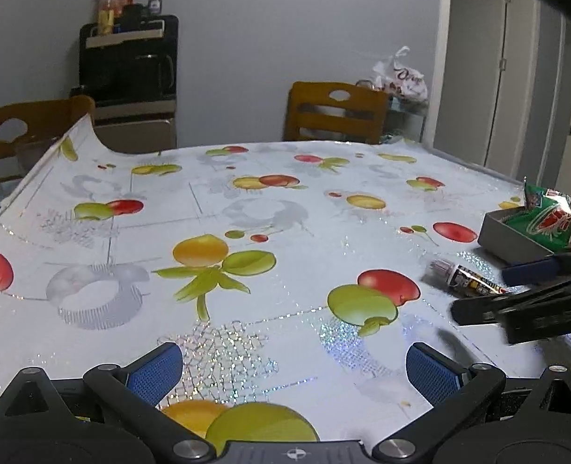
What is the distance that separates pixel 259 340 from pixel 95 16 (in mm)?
1557

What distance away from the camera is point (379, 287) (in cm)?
28.8

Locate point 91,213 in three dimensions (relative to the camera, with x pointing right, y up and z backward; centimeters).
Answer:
(-23.7, 2.7, -38.2)

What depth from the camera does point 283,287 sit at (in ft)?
0.921

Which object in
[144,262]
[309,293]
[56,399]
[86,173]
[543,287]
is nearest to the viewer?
[56,399]

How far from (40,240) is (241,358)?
0.803 feet

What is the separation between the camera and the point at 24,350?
0.576 ft

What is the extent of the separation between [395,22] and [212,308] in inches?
70.47

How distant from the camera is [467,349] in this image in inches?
8.55

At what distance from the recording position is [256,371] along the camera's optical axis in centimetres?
19.9

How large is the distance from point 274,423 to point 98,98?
1.394 m

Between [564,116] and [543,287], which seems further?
[564,116]

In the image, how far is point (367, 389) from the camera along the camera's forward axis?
0.188 m

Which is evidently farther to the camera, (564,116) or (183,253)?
(564,116)

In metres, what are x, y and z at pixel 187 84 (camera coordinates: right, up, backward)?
(-0.422, 0.642, -1.379)

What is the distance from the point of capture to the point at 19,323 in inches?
7.60

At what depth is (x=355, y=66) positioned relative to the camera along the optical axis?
5.079 feet

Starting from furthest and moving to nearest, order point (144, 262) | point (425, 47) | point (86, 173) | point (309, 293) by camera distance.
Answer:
point (425, 47) → point (86, 173) → point (144, 262) → point (309, 293)

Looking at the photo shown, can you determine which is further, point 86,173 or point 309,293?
point 86,173

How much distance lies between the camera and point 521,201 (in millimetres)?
534

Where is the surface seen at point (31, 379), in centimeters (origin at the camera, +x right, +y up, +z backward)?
(-7.9, -4.3, -7.9)

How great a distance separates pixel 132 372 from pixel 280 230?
28.5 cm

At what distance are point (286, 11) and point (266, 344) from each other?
5.113ft
